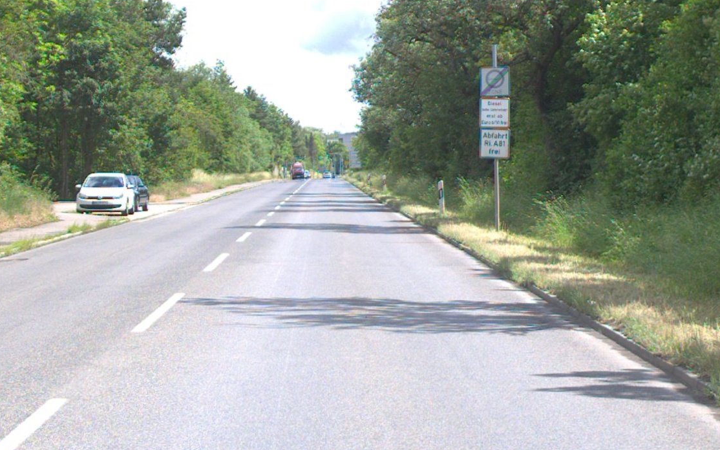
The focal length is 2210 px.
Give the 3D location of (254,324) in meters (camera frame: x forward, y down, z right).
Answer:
(20.81, 0.92, -0.98)

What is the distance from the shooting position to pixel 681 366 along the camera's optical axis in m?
16.5

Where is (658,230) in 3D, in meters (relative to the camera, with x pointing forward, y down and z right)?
(36.75, 0.09, 4.95)

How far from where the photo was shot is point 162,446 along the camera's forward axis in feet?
39.2

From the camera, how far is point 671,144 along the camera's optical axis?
4351 cm

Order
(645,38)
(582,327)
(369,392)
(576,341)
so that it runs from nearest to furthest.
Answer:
1. (369,392)
2. (576,341)
3. (582,327)
4. (645,38)

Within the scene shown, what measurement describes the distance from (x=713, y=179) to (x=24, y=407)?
26388mm

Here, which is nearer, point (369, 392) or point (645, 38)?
point (369, 392)

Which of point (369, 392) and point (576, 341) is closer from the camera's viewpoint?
point (369, 392)

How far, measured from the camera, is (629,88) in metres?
48.6

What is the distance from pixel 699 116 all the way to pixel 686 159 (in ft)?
2.77

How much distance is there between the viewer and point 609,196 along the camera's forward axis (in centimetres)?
4591

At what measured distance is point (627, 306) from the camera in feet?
68.9

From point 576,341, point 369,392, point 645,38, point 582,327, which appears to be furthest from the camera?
point 645,38

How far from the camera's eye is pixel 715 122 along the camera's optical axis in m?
42.2

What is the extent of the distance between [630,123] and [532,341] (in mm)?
30027

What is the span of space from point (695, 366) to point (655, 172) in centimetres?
2674

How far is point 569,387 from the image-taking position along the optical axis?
50.3 ft

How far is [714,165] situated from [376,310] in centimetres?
1715

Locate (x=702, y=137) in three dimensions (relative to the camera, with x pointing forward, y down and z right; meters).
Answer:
(42.33, -1.66, 6.56)

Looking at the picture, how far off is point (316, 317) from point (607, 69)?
33324 mm

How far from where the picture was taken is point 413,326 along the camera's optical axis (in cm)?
2041
